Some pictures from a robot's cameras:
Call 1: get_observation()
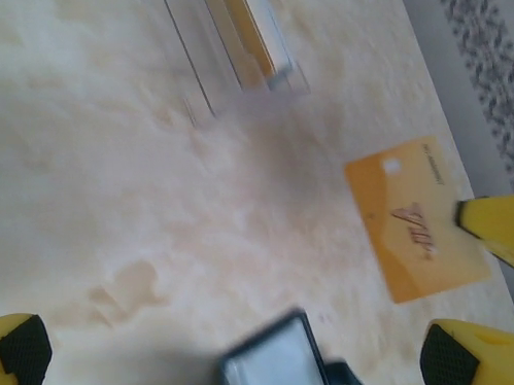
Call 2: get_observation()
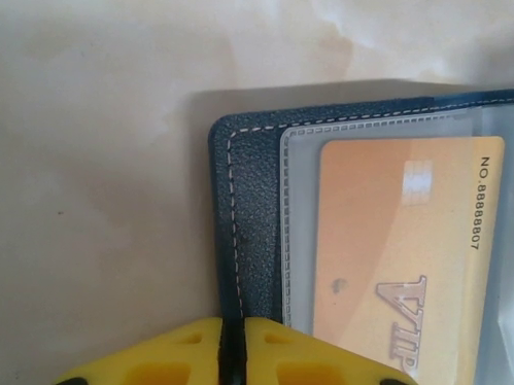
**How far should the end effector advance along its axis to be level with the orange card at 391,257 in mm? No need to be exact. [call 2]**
The gripper's remaining advance to be level with the orange card at 391,257 is 20 mm.

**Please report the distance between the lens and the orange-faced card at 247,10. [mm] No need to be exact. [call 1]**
Along the camera's viewing axis, the orange-faced card at 247,10 is 237 mm out.

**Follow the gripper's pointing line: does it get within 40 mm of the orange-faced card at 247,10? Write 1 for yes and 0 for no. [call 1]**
0

